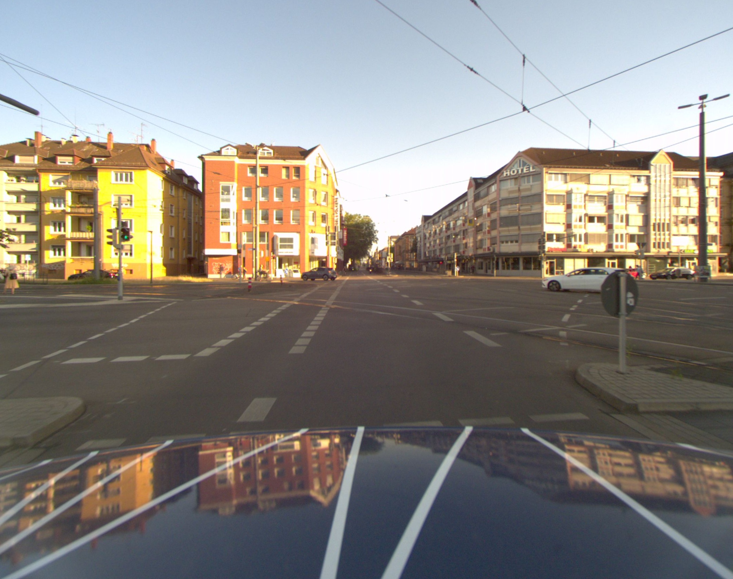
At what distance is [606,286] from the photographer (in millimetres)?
17084

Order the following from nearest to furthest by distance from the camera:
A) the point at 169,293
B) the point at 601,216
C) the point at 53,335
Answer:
the point at 53,335
the point at 169,293
the point at 601,216

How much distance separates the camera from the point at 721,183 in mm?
52597

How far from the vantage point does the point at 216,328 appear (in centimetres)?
850

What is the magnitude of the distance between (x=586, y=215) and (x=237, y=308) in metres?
54.5

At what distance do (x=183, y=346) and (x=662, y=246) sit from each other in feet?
216

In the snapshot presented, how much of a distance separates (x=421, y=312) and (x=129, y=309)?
35.5 feet

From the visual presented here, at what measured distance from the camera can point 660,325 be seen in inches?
351

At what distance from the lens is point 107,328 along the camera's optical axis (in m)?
8.60

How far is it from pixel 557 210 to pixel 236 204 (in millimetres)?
47235

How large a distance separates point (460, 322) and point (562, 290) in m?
13.0

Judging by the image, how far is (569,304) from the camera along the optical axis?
44.6ft

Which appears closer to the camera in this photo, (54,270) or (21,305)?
(21,305)

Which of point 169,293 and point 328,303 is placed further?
point 169,293

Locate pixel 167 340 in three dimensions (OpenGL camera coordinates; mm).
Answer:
(-4495, -1131, -7220)

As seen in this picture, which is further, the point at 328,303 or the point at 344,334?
the point at 328,303

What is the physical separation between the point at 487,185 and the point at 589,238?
17.9 meters

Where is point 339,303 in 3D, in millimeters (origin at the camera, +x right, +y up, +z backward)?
(-1149, -568, -13666)

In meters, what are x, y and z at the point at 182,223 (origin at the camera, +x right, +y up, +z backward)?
(-29.89, 10.73, -50.46)

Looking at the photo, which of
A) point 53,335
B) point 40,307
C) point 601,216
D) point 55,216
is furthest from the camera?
point 601,216

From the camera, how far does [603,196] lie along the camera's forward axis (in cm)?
4964

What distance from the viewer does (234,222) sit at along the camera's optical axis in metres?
44.1

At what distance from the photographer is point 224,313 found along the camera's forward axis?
10.9 metres
